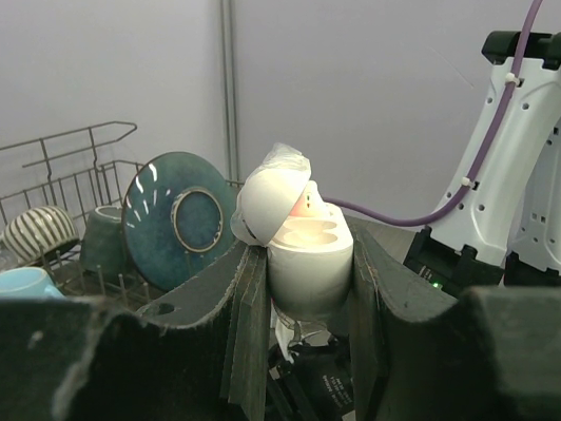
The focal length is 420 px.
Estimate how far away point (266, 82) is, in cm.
97.7
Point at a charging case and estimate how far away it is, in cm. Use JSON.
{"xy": [307, 241], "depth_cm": 11.6}
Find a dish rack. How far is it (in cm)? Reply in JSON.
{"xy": [98, 185], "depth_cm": 77.0}
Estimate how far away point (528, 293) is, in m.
0.035
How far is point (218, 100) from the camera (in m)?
1.021
